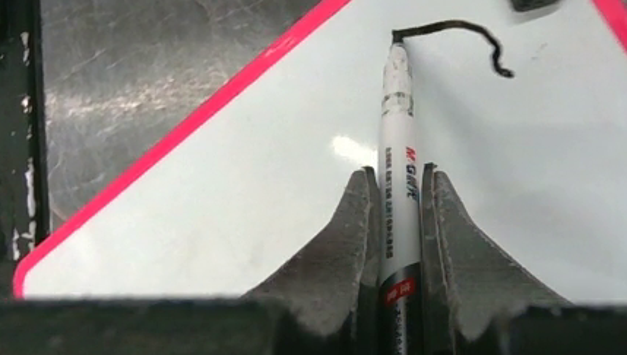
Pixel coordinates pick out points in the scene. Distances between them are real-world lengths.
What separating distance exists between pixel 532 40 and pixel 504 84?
0.048ft

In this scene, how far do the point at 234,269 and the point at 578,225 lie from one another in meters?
0.13

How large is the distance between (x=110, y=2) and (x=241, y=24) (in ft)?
0.24

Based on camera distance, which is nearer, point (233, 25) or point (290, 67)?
point (290, 67)

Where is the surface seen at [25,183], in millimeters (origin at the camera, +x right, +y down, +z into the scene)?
(-149, 2, 359)

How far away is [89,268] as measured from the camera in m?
0.29

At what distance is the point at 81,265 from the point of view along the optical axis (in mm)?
290

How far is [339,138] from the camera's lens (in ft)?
0.68

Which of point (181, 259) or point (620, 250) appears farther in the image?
point (181, 259)

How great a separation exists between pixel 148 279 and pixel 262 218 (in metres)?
0.07

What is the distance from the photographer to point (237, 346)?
35 mm

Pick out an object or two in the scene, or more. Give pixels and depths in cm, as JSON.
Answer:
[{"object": "marker", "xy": [396, 157], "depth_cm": 14.3}]

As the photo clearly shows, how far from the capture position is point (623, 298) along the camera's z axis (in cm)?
17.3

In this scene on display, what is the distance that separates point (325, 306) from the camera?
0.07 metres

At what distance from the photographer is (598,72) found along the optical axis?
157 mm

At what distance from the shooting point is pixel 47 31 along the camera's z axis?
36.5 centimetres

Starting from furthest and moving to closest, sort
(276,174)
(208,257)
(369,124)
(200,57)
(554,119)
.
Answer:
(200,57) > (208,257) > (276,174) > (369,124) > (554,119)

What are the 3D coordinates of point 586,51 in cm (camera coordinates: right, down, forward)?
(7.2, -3.3, 15.6)
